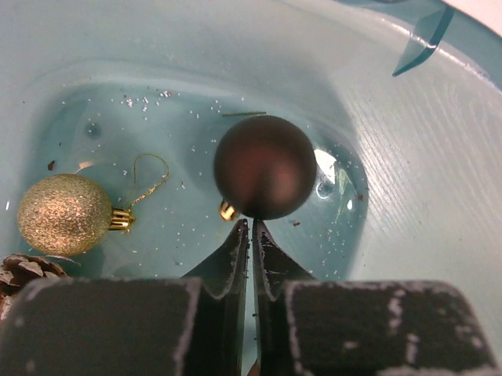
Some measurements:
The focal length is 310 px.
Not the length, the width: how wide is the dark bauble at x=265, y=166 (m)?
About 0.048 metres across.
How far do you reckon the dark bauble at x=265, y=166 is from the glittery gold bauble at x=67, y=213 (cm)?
Around 8.8 centimetres.
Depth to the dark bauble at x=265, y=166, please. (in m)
0.132 metres, roughly.
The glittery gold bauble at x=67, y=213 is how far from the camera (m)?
Approximately 0.131 metres.
